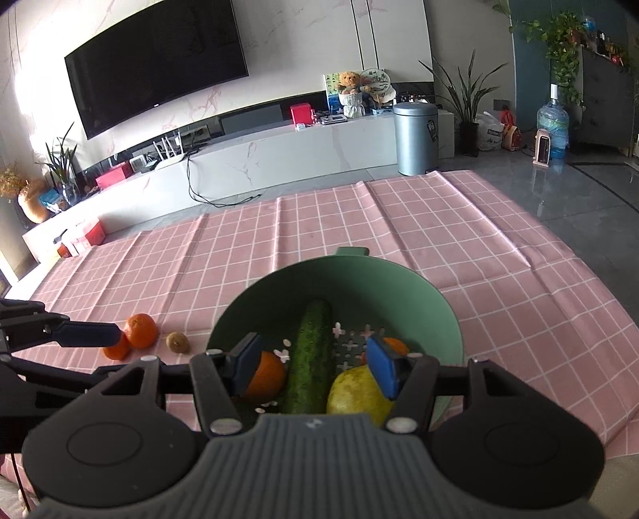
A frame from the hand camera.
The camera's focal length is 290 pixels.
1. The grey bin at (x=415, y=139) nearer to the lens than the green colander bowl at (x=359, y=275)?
No
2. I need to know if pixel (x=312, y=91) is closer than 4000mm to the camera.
Yes
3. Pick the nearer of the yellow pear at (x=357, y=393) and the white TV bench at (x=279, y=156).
The yellow pear, by the look of it.
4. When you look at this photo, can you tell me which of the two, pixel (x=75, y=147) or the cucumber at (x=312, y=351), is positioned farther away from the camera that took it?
I think pixel (x=75, y=147).
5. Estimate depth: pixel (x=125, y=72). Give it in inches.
Estimated at 50.1in.
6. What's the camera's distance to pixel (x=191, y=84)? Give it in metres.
Estimated at 1.426m.
